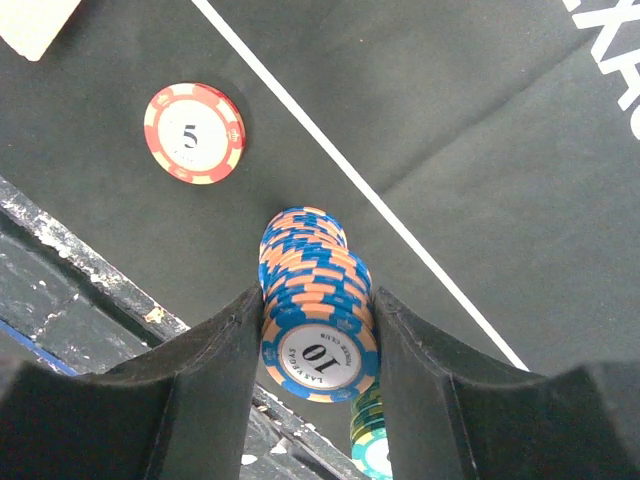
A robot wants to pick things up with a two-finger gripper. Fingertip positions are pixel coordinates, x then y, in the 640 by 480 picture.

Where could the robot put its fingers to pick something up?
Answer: [[153, 60], [245, 190]]

